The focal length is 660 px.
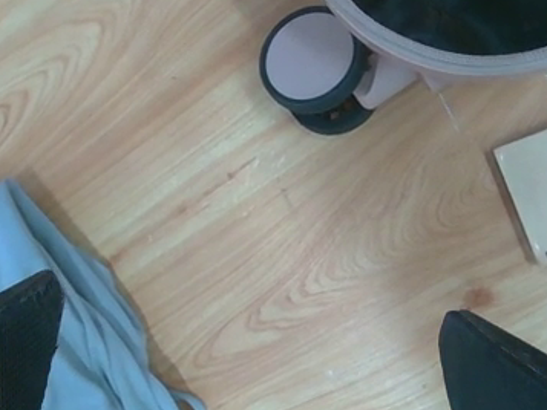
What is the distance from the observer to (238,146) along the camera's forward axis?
397mm

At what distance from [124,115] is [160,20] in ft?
0.203

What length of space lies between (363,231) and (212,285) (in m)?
0.098

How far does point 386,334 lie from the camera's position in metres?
0.382

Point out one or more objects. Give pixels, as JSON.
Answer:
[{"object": "grey cloth", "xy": [51, 390]}]

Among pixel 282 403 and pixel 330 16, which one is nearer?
pixel 330 16

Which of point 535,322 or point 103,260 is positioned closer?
point 535,322

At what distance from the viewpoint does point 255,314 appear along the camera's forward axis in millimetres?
400

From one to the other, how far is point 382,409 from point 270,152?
164 millimetres

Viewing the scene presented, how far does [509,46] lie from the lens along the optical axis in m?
0.295

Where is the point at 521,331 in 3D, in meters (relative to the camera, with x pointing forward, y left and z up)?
(0.366, -0.136, -0.070)

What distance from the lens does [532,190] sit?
35.2 centimetres

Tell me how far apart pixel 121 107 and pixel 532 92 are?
0.784ft

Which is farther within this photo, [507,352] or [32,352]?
[32,352]

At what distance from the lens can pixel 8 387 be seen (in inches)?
5.29

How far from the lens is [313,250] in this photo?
1.278ft

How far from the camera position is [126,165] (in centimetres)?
41.4

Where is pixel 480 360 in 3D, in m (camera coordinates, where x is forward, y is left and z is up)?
(0.126, -0.039, -0.030)
